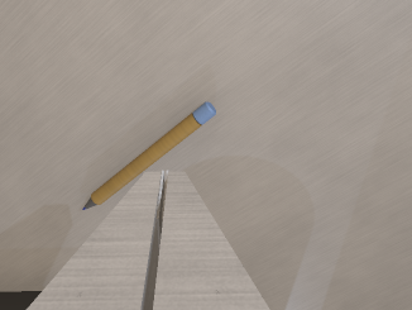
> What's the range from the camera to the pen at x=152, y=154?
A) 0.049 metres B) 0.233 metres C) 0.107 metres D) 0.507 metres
B
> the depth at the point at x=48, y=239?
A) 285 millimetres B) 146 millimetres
A
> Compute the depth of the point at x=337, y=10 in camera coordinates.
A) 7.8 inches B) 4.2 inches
A
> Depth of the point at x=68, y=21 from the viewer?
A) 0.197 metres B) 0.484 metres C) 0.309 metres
A
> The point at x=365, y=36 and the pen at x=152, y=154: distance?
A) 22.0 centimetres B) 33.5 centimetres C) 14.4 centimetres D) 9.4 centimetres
C
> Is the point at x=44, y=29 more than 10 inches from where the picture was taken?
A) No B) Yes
A
